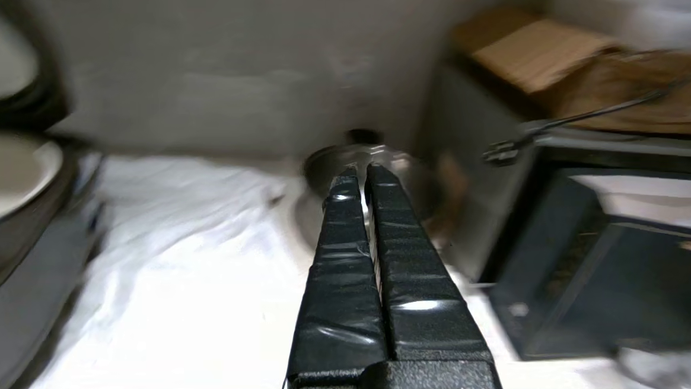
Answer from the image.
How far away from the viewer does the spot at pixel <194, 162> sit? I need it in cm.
74.8 centimetres
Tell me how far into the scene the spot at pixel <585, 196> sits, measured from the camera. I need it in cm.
45.1 centimetres
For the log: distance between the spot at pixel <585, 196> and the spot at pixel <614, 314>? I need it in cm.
17.5 centimetres
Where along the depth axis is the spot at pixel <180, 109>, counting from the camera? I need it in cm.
73.1 centimetres
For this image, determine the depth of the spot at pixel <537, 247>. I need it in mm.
518 millimetres
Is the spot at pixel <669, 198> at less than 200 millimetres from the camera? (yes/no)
no
